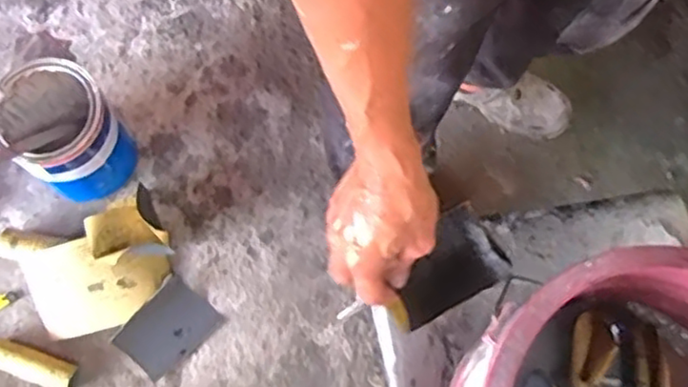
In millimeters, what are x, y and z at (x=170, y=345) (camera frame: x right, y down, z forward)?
(-292, 255, 1132)

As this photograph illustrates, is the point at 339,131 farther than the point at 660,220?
Yes

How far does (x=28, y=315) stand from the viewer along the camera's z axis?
44.37 inches

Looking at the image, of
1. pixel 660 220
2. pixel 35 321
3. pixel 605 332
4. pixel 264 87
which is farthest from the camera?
pixel 264 87

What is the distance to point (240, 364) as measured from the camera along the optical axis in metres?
1.12

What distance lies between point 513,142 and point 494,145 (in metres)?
0.04

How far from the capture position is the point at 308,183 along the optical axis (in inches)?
46.86

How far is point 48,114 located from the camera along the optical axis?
1.19 meters

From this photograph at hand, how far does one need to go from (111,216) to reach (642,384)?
2.806ft

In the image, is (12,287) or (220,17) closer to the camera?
(12,287)

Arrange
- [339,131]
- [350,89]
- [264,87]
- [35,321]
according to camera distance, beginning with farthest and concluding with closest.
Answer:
[264,87] > [35,321] > [339,131] > [350,89]

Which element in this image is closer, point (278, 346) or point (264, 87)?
point (278, 346)

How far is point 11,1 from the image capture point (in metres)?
1.32

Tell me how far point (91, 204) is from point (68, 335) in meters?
0.23

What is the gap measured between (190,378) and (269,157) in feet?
1.33

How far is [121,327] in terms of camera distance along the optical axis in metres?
1.13

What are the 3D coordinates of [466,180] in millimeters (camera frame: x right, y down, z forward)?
(222, -23, 1237)

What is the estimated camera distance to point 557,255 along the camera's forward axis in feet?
2.41

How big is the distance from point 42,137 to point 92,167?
88 millimetres

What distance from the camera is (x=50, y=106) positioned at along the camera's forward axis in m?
1.18

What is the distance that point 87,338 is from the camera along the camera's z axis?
112.8 cm

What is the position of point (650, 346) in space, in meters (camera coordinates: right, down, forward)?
(0.251, 0.126, 0.564)

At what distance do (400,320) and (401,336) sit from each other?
0.408ft
